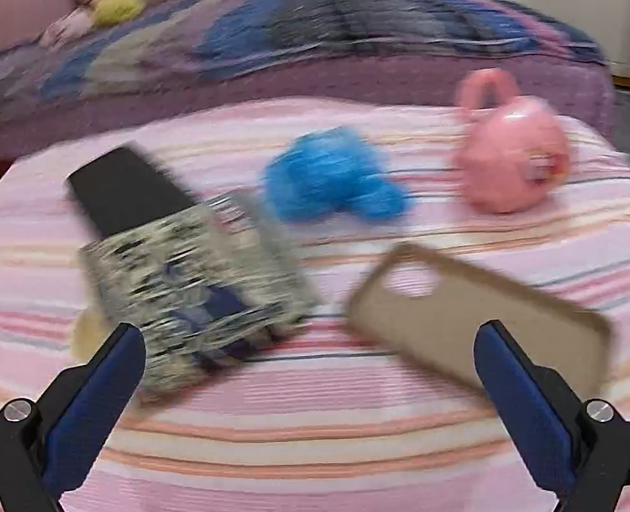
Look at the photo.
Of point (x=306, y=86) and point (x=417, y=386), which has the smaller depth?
point (x=417, y=386)
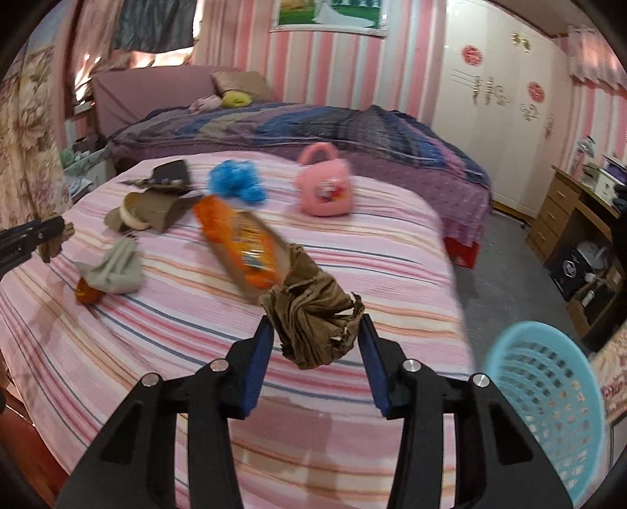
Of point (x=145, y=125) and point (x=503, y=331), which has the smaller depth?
point (x=503, y=331)
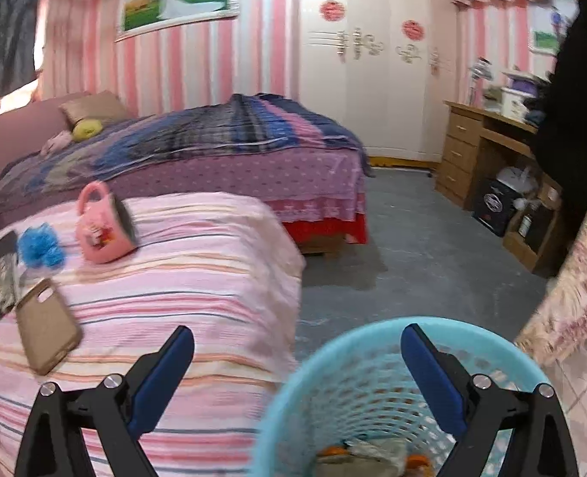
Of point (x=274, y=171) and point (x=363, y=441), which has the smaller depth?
point (x=363, y=441)
